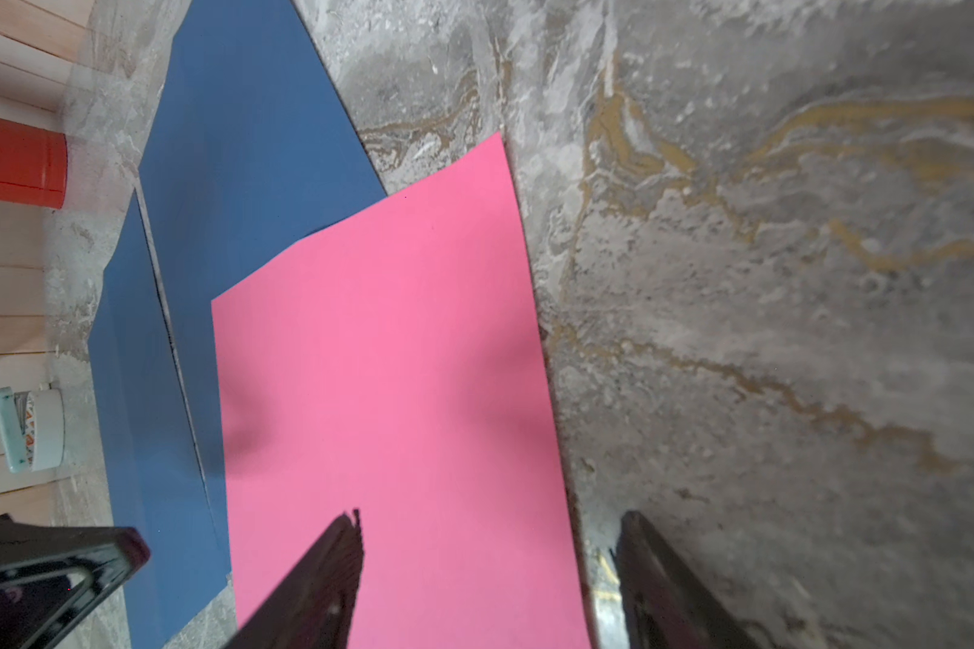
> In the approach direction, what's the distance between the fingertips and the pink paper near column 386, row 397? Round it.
Looks like 0.06 metres.
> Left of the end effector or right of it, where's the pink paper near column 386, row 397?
Hmm, left.
